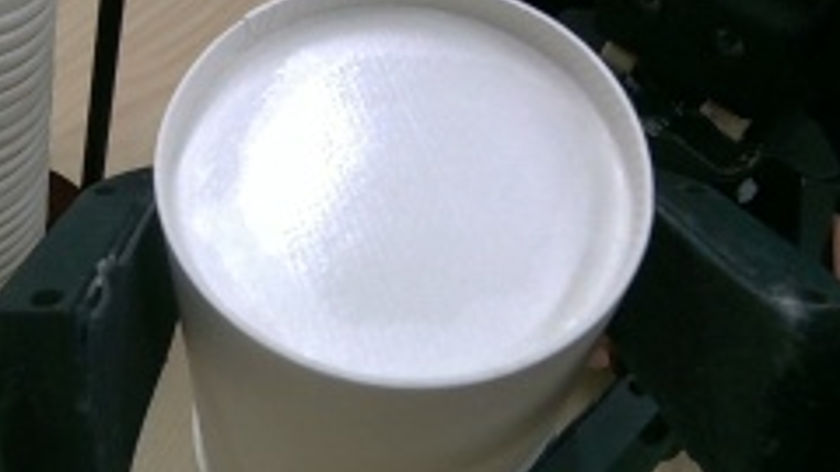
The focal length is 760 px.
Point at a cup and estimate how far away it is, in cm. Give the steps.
Location: (404, 180)
Opposite edges: (176, 281), (628, 281)
Span in pixels = 628 − 176 = 452 px
True span ≈ 4.4 cm
Distance from the camera = focal length × true span ÷ span in pixels = 760 × 4.4 ÷ 452 = 7.4 cm
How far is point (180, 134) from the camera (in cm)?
8.3
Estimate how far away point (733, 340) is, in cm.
7.3
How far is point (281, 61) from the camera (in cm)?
8.8
